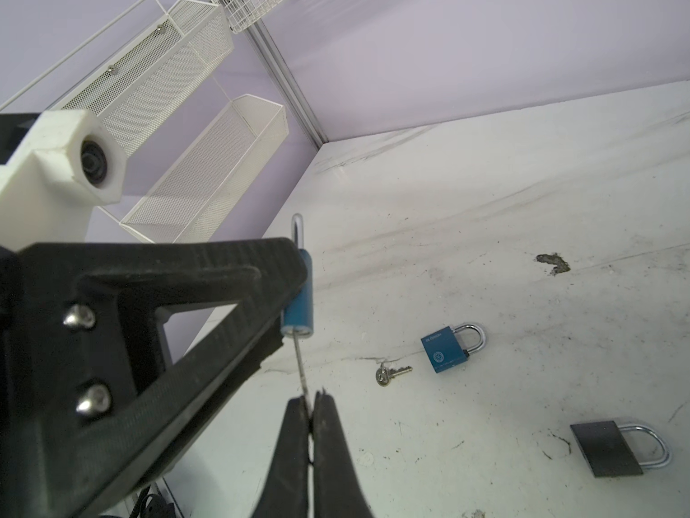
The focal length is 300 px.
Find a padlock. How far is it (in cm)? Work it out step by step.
Location: (446, 353)
Endpoints: (428, 356), (484, 331)
Span in pixels = sqrt((484 - 428)^2 + (356 - 331)^2) = 61 px
Real span ≈ 6.6 cm
Distance from the camera = focal length * real span / span in pixels = 300 * 6.6 / 61 = 32.5 cm
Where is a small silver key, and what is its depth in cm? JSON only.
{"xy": [386, 374], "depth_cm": 35.4}
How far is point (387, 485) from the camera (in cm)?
29.1
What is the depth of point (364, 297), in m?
0.438
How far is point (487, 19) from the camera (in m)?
0.457
